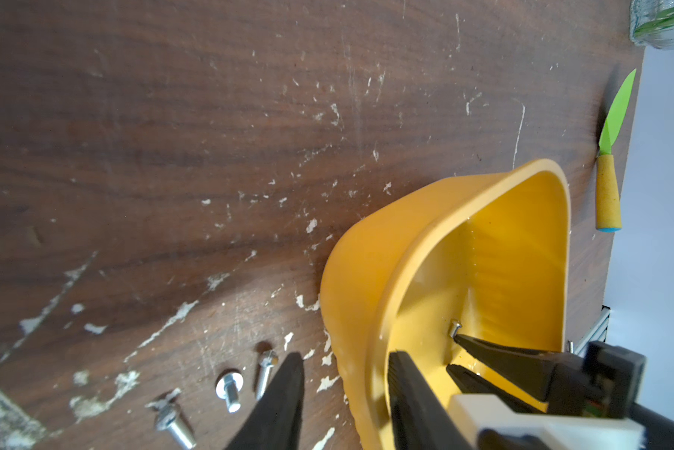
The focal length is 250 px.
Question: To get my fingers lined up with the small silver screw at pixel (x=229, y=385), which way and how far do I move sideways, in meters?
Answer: Left by 0.054 meters.

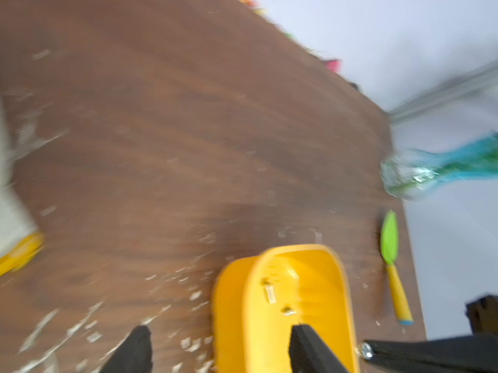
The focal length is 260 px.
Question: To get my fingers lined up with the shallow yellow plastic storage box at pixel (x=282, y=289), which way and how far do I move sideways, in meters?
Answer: Right by 0.083 meters.

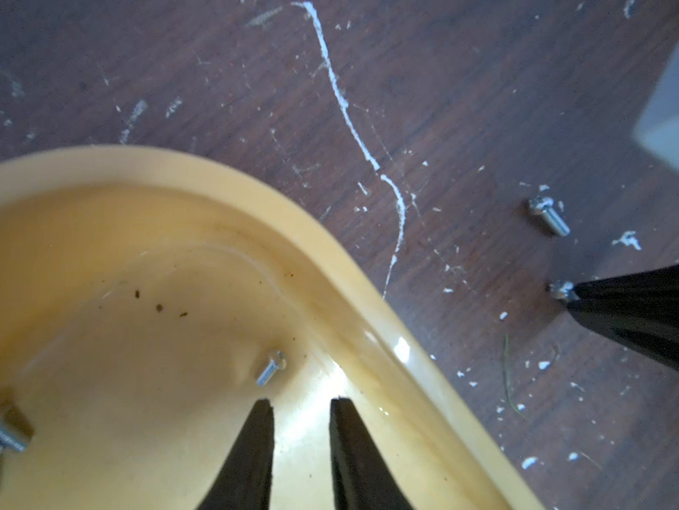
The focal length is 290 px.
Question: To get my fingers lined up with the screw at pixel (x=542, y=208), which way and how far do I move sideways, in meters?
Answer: Right by 0.110 meters.

